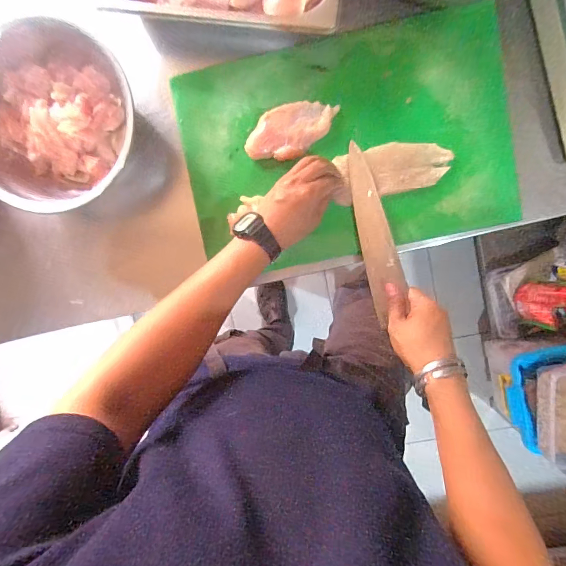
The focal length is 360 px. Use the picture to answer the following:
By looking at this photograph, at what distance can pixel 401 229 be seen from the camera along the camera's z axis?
50.7 centimetres

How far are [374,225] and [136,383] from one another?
0.36 metres

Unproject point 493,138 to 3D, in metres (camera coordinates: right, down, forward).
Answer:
(0.284, -0.196, 0.491)

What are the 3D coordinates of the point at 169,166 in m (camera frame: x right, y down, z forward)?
(-0.179, -0.185, 0.576)

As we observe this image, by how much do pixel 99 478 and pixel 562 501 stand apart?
5.210 ft

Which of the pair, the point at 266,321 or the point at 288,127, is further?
the point at 266,321

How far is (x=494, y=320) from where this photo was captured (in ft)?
3.87

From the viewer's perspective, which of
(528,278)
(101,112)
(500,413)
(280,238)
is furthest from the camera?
(500,413)

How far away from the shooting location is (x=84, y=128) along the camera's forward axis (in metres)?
0.51

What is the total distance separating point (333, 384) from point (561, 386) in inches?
29.78

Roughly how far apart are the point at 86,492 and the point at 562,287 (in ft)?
3.74

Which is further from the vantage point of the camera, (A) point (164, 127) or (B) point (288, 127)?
(A) point (164, 127)

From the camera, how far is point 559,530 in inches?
49.78

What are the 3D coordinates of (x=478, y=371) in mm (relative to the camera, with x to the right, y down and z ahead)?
(720, 328, 1339)

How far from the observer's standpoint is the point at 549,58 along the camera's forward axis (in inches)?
18.49

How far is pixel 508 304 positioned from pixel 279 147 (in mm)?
1002

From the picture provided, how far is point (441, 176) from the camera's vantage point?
1.652ft

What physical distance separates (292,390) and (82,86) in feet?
1.67

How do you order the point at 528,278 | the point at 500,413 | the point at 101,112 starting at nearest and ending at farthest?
the point at 101,112 < the point at 528,278 < the point at 500,413

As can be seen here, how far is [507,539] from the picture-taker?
0.36m

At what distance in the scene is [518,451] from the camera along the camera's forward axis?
1345mm

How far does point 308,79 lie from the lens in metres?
0.51

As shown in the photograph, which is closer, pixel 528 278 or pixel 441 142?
pixel 441 142
